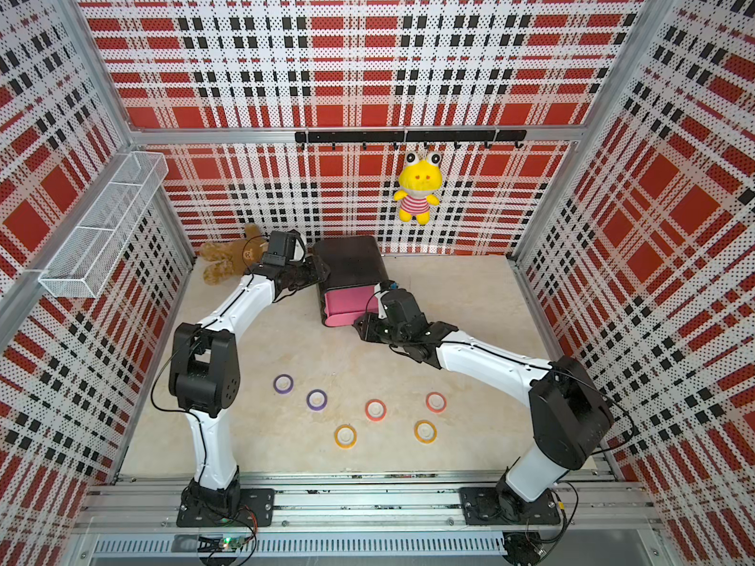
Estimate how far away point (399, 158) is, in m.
1.000
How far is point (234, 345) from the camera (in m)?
0.531
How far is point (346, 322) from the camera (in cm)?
88.4
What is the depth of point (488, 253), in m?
1.276
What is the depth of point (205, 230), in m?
1.211
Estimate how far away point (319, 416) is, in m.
0.884
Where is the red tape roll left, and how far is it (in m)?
(375, 410), 0.892 m
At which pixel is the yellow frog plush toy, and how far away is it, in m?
(420, 177), 0.934 m
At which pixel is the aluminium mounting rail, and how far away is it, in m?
(431, 505), 0.762 m
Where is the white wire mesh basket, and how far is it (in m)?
(139, 175), 0.914 m
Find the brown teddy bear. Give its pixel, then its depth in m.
(227, 260), 1.145 m
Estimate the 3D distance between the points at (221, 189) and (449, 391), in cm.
88.9
